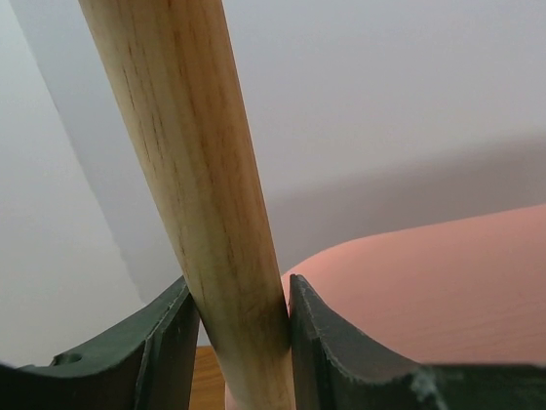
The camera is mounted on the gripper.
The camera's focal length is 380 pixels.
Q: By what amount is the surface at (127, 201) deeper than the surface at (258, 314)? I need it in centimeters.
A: 23.8
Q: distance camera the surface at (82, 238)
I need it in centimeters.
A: 33.7
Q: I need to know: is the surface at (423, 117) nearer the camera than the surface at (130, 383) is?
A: no
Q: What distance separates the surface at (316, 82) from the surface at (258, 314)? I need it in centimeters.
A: 23.3
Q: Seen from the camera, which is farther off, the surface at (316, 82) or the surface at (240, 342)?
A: surface at (316, 82)
